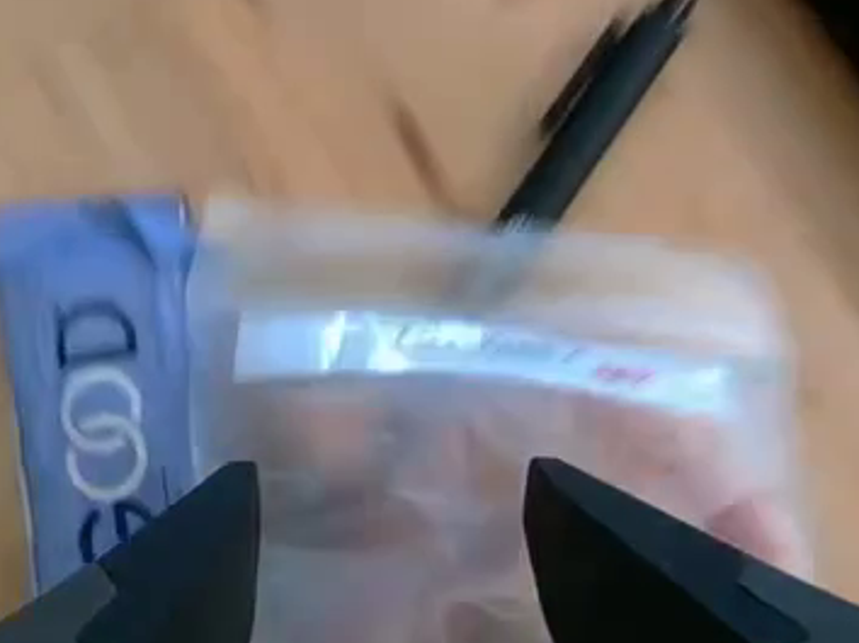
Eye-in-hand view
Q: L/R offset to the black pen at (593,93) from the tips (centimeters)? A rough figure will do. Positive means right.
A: 4
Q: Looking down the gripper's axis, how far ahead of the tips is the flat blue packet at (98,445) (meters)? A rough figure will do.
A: 0.02
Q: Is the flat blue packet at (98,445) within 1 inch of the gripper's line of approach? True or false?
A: false
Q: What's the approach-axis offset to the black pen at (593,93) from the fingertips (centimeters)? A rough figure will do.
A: 6
